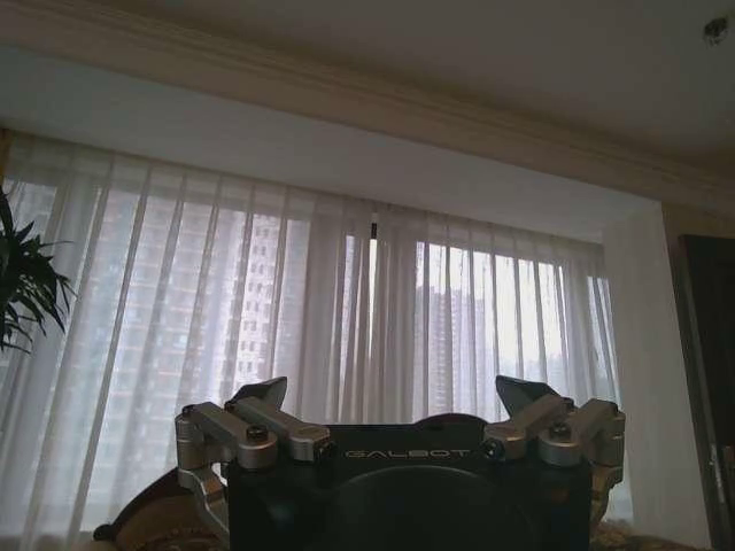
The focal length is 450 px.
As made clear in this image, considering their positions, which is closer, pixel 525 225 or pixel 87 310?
pixel 87 310

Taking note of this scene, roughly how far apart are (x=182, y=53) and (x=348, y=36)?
0.666m

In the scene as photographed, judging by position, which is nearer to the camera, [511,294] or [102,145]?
[102,145]

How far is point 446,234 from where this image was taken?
3.075 m

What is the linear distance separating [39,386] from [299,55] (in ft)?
6.361

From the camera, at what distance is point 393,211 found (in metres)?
2.990

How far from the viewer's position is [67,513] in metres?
2.019

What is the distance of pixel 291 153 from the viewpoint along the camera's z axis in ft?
7.424

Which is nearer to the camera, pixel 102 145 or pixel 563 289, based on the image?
pixel 102 145

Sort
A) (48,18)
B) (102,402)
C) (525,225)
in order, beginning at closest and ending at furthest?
1. (48,18)
2. (102,402)
3. (525,225)

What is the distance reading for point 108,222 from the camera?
2.397 metres

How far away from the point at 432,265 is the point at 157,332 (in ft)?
5.514

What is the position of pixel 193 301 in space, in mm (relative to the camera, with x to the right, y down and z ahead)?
(-939, 110, 2424)

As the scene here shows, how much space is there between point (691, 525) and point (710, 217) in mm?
1616

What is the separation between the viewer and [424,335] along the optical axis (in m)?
2.828

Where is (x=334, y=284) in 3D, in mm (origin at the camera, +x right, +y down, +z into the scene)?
(-203, 20, 2711)

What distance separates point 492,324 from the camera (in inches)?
117.94

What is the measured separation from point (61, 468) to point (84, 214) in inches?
49.66

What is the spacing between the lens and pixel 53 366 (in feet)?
7.094

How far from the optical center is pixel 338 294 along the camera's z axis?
2703 millimetres

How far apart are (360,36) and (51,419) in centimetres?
219.6

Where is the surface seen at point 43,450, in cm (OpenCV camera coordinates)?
(-149.0, 77.8, 205.6)

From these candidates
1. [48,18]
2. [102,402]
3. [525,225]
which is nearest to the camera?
[48,18]
